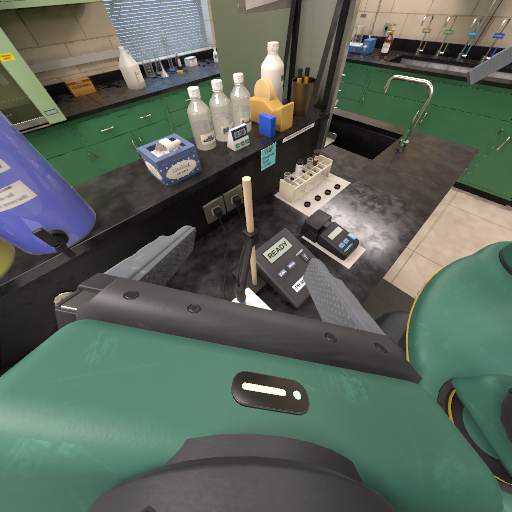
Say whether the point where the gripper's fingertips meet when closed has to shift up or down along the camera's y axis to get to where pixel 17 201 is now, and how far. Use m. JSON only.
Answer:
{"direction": "up", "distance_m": 0.093}

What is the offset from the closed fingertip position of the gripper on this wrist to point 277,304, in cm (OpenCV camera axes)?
(6.9, 14.9, 40.3)

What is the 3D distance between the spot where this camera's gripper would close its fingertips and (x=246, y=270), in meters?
0.178

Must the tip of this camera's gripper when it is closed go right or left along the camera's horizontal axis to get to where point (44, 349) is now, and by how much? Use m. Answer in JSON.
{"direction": "left", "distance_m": 0.042}

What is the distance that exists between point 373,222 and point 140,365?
2.916 feet

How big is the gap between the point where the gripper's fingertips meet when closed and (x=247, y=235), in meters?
0.219

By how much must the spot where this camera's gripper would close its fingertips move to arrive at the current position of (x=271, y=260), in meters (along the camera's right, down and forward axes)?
(0.052, 0.016, 0.419)

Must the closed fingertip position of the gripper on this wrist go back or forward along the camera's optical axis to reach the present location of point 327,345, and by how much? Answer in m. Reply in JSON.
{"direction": "back", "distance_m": 0.118}

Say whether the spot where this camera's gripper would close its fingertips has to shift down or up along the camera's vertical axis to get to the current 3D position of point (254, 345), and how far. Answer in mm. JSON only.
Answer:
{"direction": "down", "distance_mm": 29}

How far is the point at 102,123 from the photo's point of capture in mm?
1774

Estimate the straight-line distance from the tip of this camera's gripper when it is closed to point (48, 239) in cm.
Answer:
41.8

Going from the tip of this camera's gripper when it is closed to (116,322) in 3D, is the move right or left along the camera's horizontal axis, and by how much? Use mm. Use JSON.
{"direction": "left", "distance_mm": 36}

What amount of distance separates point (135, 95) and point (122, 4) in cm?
104.9

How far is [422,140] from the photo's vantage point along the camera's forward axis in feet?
3.678

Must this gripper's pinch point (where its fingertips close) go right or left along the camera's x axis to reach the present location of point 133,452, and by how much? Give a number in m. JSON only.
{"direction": "left", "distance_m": 0.017}

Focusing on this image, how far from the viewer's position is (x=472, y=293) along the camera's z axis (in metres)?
0.412

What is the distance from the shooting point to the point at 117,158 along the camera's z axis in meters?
2.005

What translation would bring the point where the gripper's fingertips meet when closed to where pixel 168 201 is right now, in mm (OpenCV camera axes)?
(-238, -149, 349)

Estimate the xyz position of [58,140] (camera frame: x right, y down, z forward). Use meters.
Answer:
(-1.678, -0.982, 1.647)

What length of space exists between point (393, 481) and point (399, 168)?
4.123 feet
